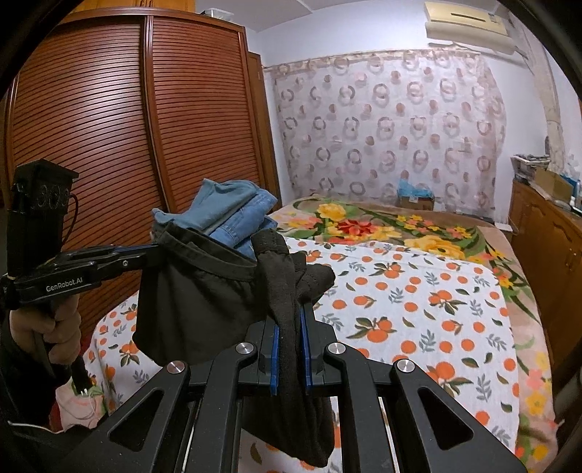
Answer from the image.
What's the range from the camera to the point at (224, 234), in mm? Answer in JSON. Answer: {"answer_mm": 418}
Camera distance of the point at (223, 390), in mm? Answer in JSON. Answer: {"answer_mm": 57}
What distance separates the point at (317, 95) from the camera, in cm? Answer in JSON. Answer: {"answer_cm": 179.2}
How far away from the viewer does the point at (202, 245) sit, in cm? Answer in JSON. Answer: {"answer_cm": 18.3}
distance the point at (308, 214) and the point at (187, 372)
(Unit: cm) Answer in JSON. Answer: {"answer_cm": 129.3}
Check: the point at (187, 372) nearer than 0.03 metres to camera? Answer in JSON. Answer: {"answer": false}
